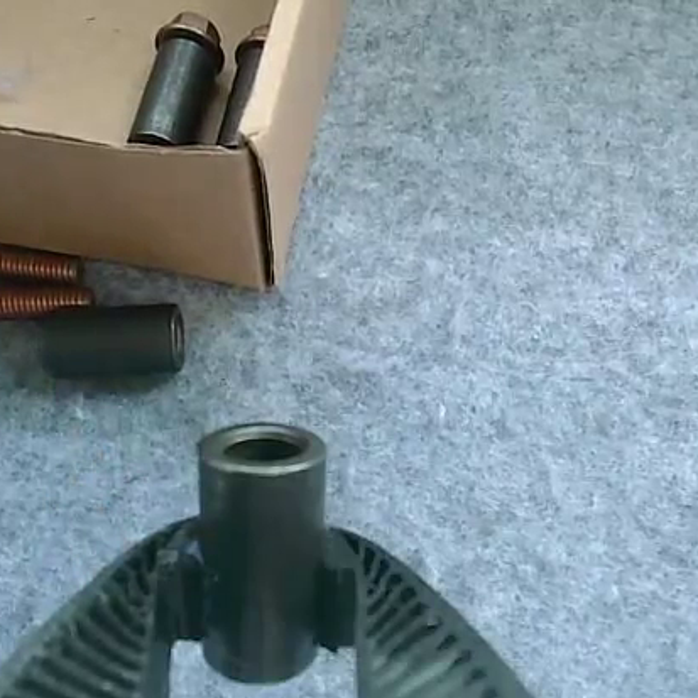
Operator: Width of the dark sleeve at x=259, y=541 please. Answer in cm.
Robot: 1.8 cm
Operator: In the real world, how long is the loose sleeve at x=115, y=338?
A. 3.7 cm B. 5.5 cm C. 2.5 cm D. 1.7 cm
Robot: A
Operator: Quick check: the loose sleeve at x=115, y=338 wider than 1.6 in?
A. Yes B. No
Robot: B
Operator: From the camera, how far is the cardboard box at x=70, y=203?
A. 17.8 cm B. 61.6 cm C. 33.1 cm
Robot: A
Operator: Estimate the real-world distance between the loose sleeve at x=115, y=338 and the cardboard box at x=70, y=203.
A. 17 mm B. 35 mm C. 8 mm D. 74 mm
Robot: B
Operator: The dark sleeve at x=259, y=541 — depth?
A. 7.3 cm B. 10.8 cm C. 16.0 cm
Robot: B
